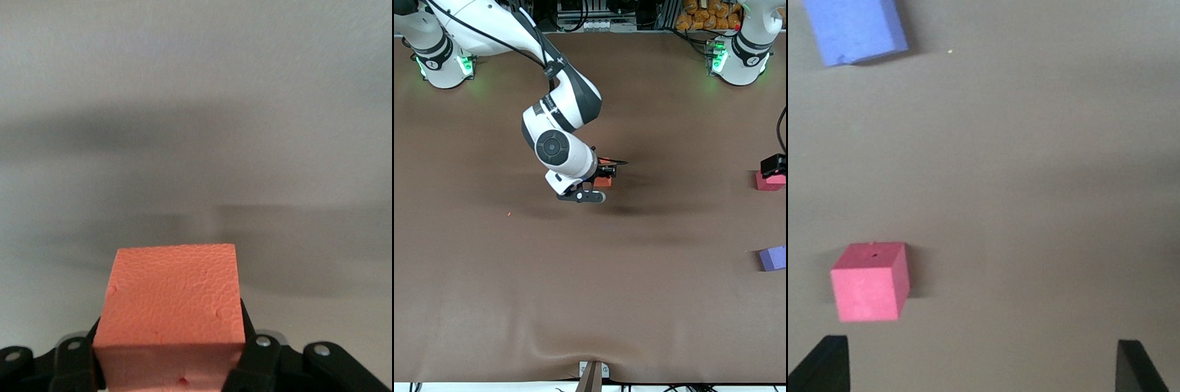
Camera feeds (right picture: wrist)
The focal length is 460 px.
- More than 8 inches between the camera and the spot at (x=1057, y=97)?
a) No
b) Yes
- b) Yes
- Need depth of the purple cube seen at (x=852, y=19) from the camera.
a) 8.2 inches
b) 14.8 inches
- b) 14.8 inches
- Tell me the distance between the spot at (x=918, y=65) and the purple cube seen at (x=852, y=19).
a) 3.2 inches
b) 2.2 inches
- a) 3.2 inches
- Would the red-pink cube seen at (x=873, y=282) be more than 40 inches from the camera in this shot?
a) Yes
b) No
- b) No
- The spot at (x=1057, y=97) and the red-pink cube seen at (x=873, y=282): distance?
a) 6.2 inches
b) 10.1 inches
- b) 10.1 inches
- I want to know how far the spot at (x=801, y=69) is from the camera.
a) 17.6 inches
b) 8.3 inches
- a) 17.6 inches
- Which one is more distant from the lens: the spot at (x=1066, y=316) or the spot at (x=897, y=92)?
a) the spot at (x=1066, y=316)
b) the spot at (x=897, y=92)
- a) the spot at (x=1066, y=316)
